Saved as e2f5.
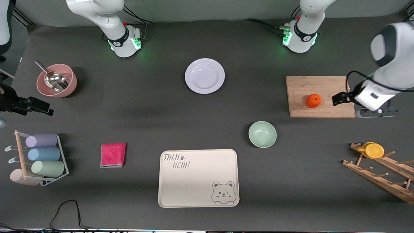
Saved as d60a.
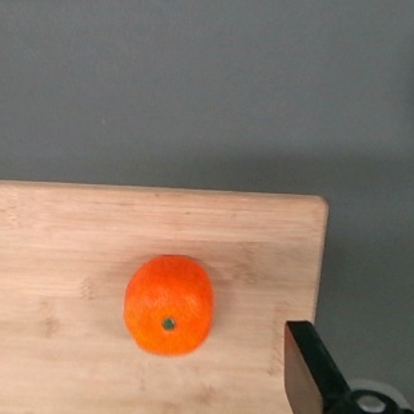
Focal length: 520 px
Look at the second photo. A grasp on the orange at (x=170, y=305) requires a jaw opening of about 6.4 centimetres.
